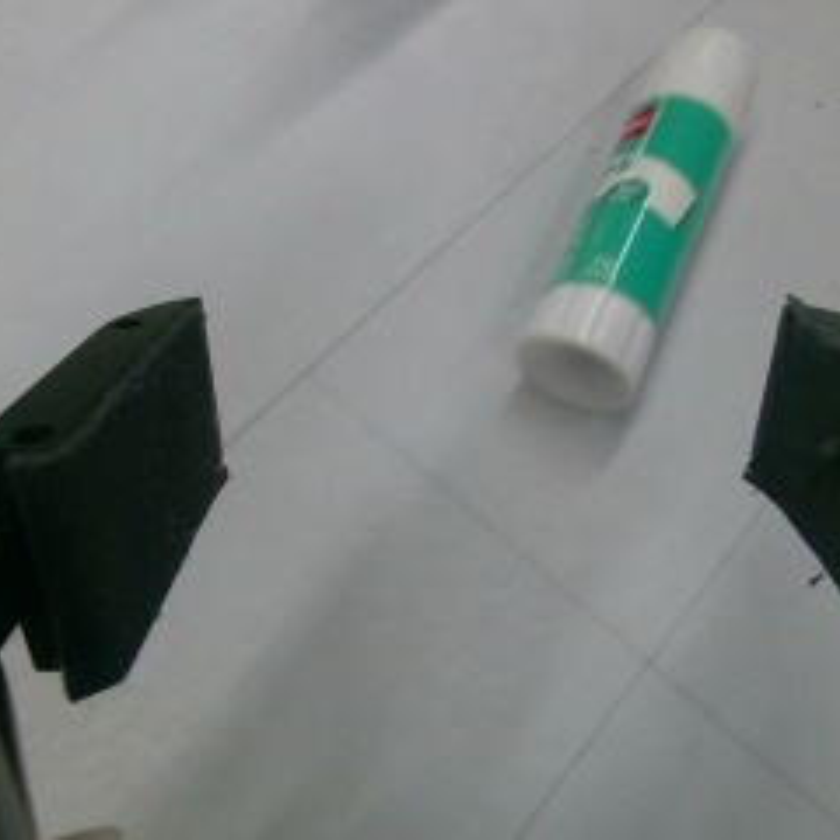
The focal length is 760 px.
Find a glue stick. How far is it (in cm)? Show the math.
Location: (638, 218)
Endpoints: (594, 196), (698, 237)
Size in pixels = sqrt((698 - 594)^2 + (237 - 196)^2) = 112 px
True size ≈ 2.4 cm
Distance = focal length * true size / size in pixels = 760 * 2.4 / 112 = 16.3 cm
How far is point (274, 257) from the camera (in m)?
0.182
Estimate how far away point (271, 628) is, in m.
0.146
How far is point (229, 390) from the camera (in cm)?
16.8
